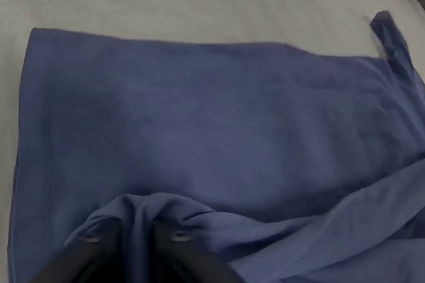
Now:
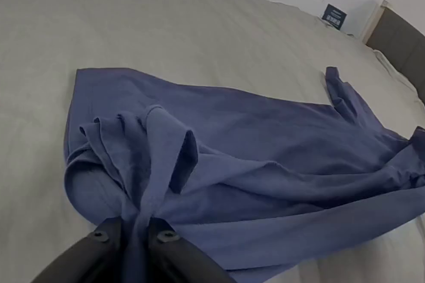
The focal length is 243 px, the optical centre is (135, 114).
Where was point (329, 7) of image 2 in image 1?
out of view
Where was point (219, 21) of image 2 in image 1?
out of view
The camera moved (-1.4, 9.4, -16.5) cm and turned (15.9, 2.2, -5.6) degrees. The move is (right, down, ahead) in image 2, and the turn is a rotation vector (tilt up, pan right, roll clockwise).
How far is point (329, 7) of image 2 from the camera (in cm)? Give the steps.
Same point in image 1: out of view, so can't triangulate
Depth by eye ≈ 97.4 cm
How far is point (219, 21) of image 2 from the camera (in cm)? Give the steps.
Same point in image 1: out of view, so can't triangulate
Depth by eye ≈ 49.7 cm
